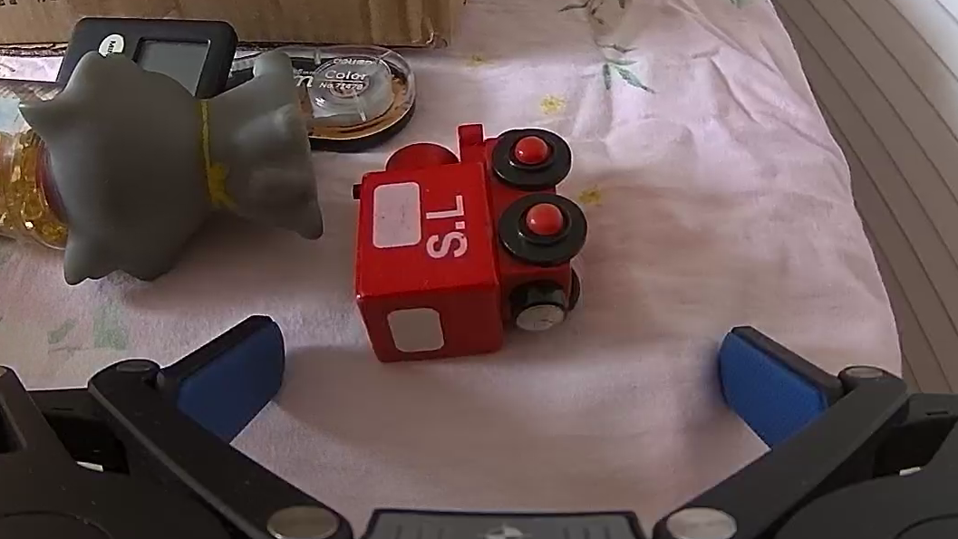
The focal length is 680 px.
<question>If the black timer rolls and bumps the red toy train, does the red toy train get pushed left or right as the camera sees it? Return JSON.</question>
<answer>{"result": "right"}</answer>
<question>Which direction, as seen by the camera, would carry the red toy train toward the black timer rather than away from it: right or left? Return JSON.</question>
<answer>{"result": "left"}</answer>
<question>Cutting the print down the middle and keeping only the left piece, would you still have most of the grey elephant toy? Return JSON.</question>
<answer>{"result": "yes"}</answer>
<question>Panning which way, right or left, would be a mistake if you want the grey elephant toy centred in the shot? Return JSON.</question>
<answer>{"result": "right"}</answer>
